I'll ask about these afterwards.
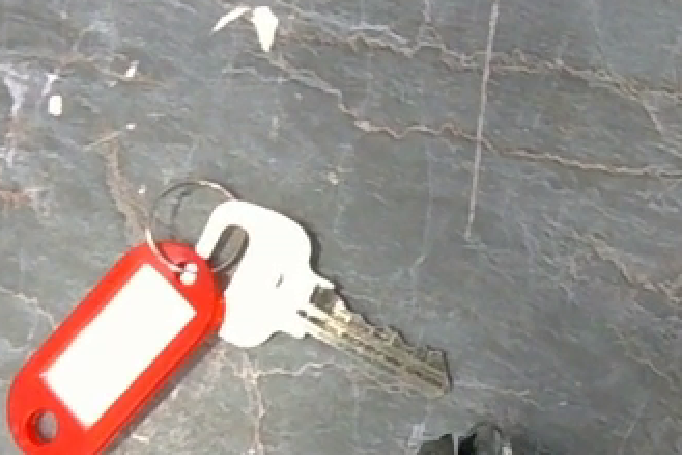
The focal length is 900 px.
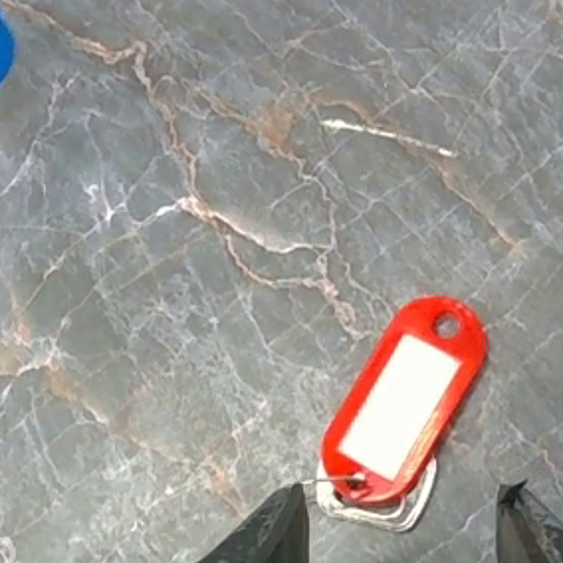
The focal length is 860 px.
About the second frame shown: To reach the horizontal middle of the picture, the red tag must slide left.
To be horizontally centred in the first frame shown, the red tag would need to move right.
